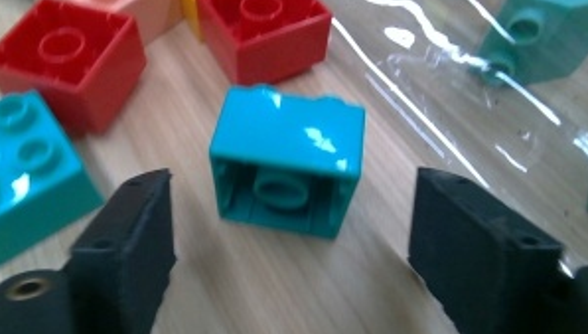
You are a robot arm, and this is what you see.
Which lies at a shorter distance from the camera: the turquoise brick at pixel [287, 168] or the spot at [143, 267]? The spot at [143, 267].
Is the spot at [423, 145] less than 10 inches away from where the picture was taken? Yes.
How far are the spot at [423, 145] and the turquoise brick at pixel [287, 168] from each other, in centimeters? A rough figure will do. 6 centimeters.
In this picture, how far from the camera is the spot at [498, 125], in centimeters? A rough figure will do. 14 centimeters.
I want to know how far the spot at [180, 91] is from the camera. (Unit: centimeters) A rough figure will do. 14 centimeters.
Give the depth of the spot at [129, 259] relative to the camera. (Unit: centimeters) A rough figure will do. 6 centimeters.
